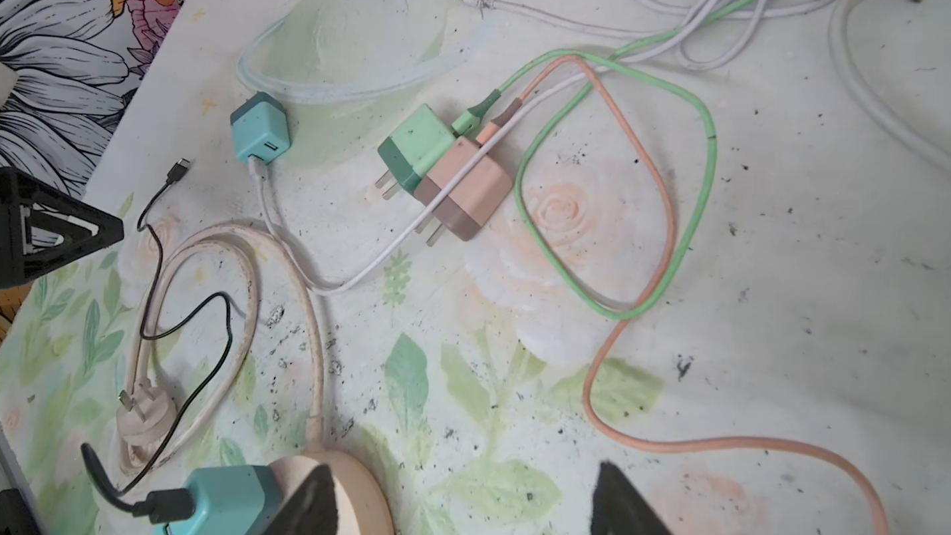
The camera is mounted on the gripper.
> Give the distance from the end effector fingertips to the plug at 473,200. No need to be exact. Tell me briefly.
The distance separating the plug at 473,200 from the fingertips is 175 mm.
